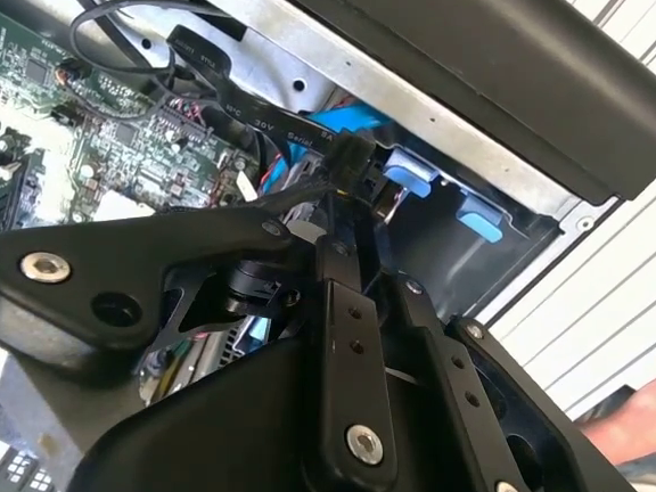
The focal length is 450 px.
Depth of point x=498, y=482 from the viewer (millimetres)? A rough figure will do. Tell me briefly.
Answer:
Approximately 70 millimetres.
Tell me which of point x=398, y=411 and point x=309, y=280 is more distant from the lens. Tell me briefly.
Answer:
Point x=309, y=280 is the farther one.
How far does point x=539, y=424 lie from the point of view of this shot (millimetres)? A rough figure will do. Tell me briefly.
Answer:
Around 97 millimetres.
